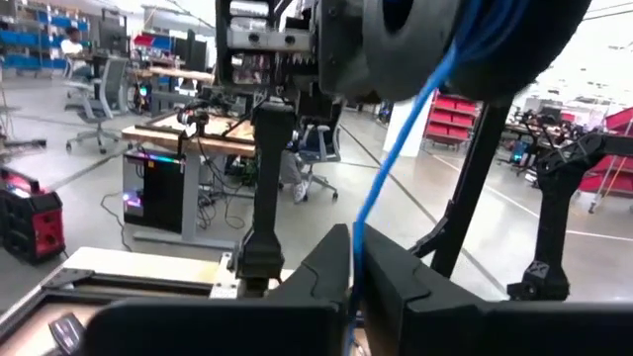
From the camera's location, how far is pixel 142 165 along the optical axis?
7.275ft

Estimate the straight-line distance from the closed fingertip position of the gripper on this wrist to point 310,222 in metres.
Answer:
2.794

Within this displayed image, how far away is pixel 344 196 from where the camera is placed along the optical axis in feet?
11.972

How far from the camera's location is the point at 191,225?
2210mm

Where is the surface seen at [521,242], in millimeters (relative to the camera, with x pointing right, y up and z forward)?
(2043, -626, 3194)

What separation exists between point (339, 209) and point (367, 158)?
2.276 metres

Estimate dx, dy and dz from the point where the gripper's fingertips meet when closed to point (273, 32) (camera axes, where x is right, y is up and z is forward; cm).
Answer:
(-3.6, 10.4, 7.2)

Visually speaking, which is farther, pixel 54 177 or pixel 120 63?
pixel 120 63

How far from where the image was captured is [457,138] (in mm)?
6208

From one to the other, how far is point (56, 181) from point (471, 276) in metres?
3.529

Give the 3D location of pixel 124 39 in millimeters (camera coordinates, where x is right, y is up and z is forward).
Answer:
(-2851, 2076, 4651)

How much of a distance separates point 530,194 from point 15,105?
305.70 inches

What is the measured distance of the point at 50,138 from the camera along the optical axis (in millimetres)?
3713

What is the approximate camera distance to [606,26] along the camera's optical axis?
4.314m

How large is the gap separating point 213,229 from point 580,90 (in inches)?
212.27

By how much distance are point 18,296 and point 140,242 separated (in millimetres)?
665

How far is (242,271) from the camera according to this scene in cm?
59.7

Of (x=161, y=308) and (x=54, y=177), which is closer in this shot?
(x=161, y=308)

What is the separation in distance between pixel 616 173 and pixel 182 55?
657.3 centimetres

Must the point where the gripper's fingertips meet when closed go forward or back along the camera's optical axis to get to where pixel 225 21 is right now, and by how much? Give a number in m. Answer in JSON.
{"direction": "forward", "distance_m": 0.068}

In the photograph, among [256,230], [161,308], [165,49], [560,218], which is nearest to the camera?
[161,308]

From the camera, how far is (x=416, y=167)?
211.88 inches

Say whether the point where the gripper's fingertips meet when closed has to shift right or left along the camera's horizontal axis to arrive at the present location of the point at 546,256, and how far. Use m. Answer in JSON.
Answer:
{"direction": "right", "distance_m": 0.493}

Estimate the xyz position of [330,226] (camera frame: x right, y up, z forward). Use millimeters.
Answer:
(110, -413, 2863)

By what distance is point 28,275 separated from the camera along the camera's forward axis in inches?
65.97

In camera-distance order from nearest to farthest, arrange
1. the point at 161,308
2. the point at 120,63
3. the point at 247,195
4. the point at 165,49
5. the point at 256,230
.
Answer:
the point at 161,308
the point at 256,230
the point at 247,195
the point at 120,63
the point at 165,49

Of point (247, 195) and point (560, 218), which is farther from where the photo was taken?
point (247, 195)
